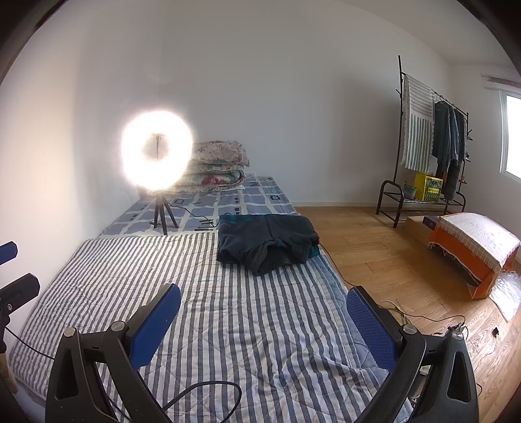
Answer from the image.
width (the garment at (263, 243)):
31.7 cm.
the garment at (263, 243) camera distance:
58.5 cm.
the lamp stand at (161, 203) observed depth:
75.7 cm.
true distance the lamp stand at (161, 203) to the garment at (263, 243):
47.4 cm.
